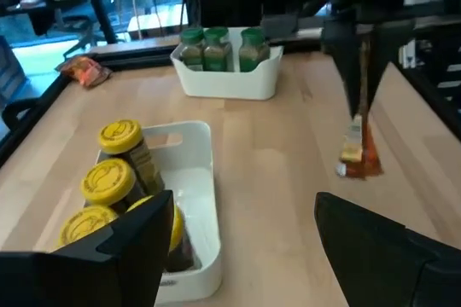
right or left: where does the yellow-lid jar at (180, 261) have to go to get to the yellow-lidded jar at (95, 217)?
(a) left
(b) right
=> a
If the goal is to close the gap to the yellow-lid jar at (180, 261), should the gripper travel up or down in the image?
(a) down
(b) up
=> a
Along the horizontal axis, is the gripper to the left of the yellow lid at (119, 136)?
(a) Yes
(b) No
=> b
Toward the yellow lid at (119, 136) in the image: is the yellow-lidded jar at (95, 217) moved up or down?
(a) down
(b) up
=> b
